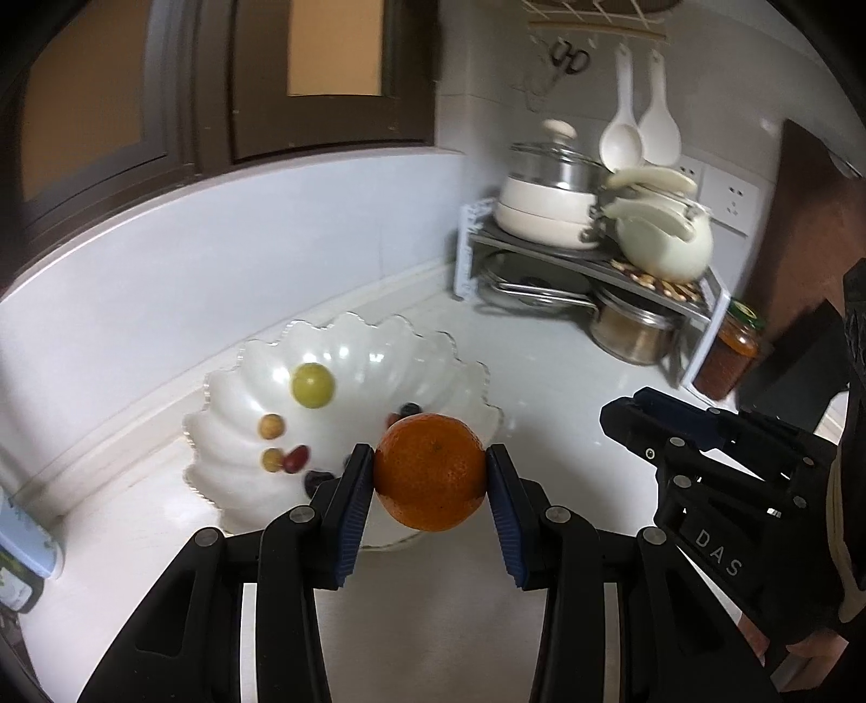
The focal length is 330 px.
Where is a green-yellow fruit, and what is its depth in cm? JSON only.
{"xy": [314, 384], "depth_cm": 32.7}
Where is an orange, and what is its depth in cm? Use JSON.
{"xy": [428, 464], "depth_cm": 10.5}
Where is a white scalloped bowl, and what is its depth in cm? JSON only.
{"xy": [383, 367], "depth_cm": 37.2}
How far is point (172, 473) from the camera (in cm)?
26.5
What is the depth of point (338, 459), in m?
0.296
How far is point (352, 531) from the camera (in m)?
0.080
